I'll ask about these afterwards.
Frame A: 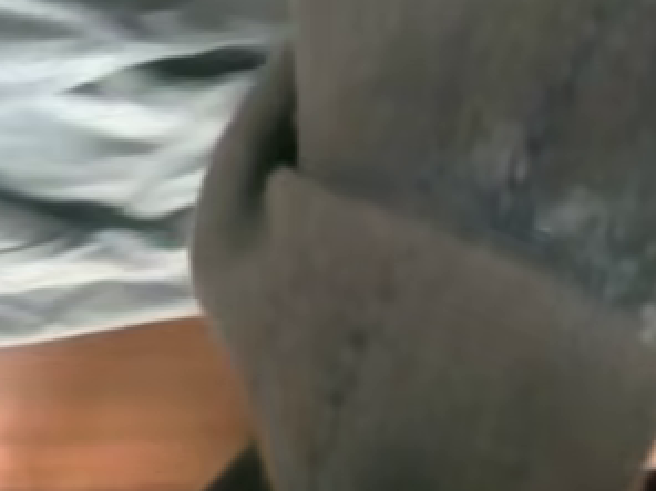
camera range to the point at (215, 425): 35.9 centimetres
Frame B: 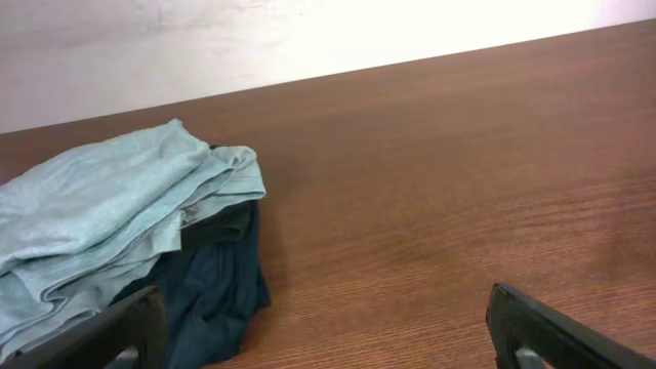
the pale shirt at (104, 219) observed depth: 22.1 centimetres
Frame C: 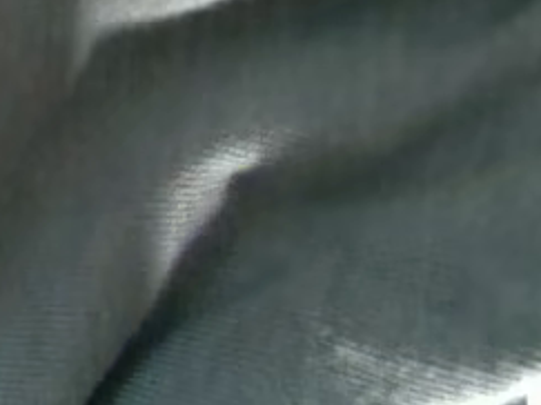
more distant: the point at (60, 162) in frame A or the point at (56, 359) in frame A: The point at (56, 359) in frame A
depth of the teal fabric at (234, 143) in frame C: 8.5 centimetres
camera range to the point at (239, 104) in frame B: 54.8 centimetres
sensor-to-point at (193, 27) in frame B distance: 52.1 centimetres
